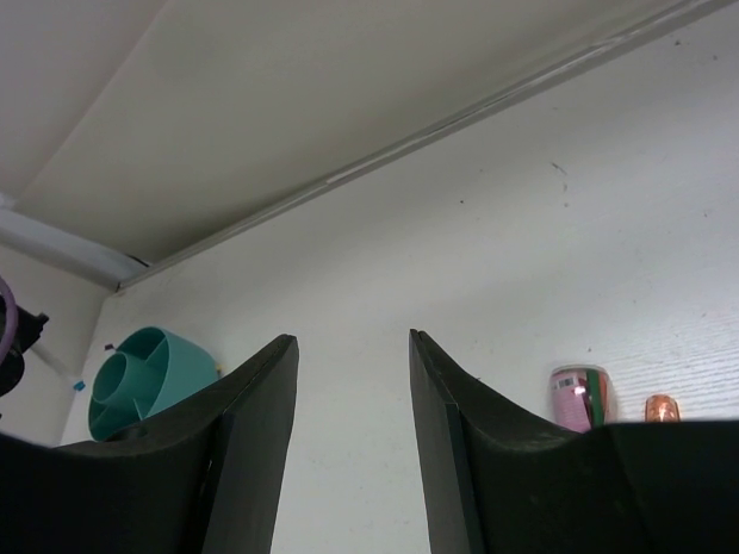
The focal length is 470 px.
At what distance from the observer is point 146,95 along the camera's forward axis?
58.4 cm

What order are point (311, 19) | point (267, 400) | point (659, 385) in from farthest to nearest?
point (311, 19) → point (659, 385) → point (267, 400)

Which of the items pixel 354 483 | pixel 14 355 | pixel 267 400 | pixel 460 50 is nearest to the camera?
pixel 267 400

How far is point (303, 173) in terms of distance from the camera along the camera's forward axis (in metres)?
0.738

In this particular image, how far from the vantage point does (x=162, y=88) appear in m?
0.575

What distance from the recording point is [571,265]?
0.437m

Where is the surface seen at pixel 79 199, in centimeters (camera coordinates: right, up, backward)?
(-49.1, 13.1, -79.1)

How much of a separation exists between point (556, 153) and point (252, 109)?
1.246ft

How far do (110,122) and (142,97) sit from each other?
3.03 inches

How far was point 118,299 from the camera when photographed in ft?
2.882

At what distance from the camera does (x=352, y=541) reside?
0.424m

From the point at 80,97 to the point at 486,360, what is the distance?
0.588 meters

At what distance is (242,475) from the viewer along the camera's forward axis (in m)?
0.081

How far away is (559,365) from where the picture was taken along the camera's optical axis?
401mm

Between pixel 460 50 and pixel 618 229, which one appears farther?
pixel 460 50

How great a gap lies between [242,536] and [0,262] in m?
0.946

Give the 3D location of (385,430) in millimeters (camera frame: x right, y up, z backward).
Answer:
(16, -150, -459)

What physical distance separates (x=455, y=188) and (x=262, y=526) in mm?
502

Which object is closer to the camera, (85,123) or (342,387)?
(342,387)

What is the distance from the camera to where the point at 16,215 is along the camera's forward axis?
0.838 metres

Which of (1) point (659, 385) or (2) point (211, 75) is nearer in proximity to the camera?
(1) point (659, 385)

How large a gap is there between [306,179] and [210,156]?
5.84 inches

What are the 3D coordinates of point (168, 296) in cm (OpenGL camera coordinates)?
(-33.8, -3.2, -78.9)
